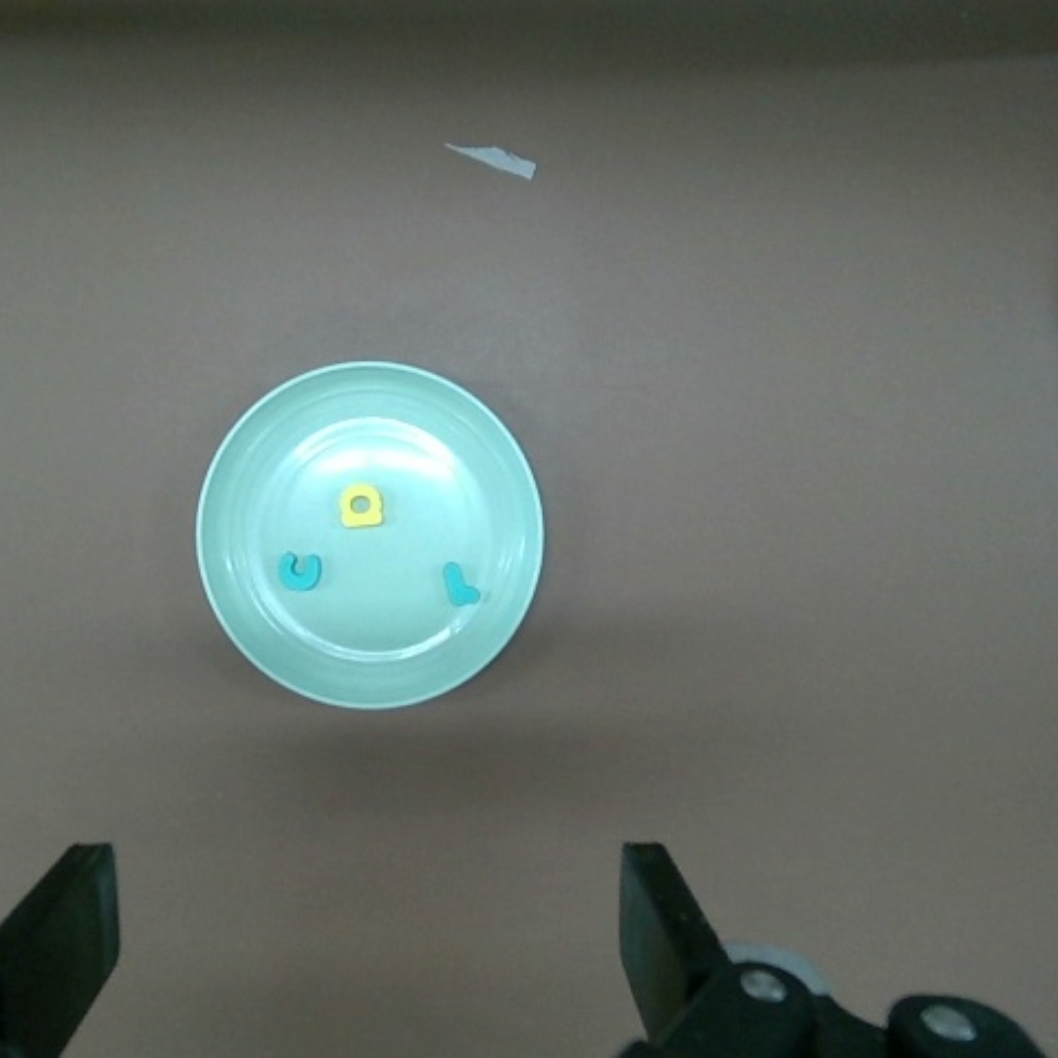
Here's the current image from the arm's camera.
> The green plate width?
19.8 cm
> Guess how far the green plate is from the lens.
50.4 cm
